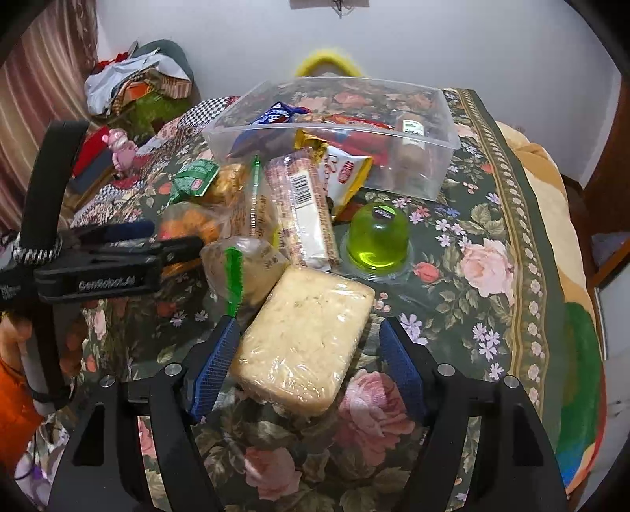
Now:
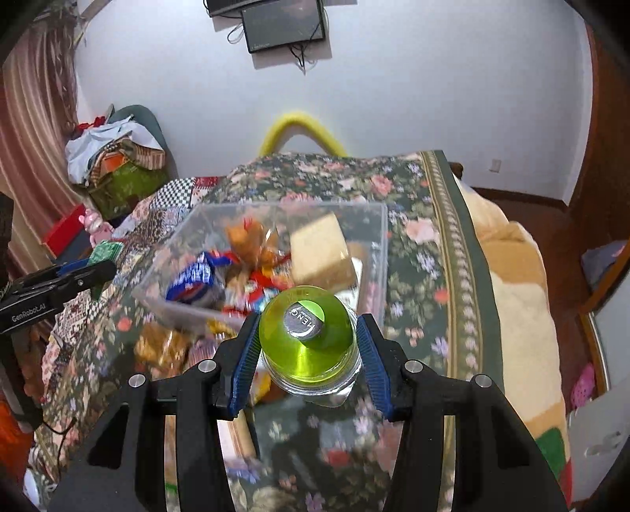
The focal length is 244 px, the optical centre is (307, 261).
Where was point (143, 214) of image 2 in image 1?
[170, 133]
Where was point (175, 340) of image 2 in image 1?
[241, 172]
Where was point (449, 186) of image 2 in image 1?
[482, 113]
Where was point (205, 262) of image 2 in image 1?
[283, 108]
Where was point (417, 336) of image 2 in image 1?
[473, 188]
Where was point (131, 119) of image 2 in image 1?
[157, 52]
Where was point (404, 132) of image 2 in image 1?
[434, 83]
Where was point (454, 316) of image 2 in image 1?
[500, 182]
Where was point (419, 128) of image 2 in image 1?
[448, 82]
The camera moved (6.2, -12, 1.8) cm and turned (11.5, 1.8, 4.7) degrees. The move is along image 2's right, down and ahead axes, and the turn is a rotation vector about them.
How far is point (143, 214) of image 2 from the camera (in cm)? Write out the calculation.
Match in image 1: (170, 133)
Lens distortion: too large to triangulate
Depth by eye ≈ 87.4 cm
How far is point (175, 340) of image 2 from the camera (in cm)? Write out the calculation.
Match in image 1: (241, 172)
Lens distortion: too large to triangulate
Depth by eye ≈ 22.3 cm
